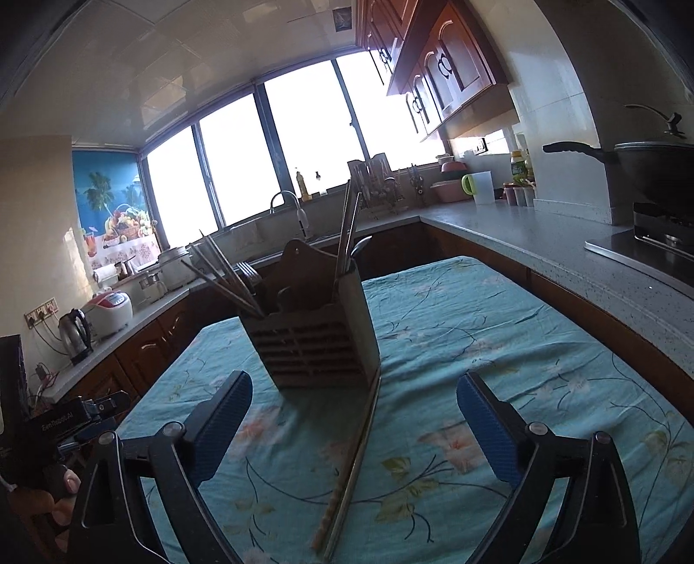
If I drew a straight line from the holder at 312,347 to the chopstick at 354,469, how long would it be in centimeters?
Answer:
around 14.7 cm
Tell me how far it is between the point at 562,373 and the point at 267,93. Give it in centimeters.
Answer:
around 248.3 cm
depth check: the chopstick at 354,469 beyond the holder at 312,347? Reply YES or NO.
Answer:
NO
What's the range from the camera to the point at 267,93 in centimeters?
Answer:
around 166.8 cm
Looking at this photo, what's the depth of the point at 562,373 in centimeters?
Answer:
around 21.2 cm
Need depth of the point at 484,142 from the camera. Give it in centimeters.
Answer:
around 127.0 cm
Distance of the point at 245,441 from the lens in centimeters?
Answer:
around 26.8 cm
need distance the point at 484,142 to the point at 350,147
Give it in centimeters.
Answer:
around 101.2 cm
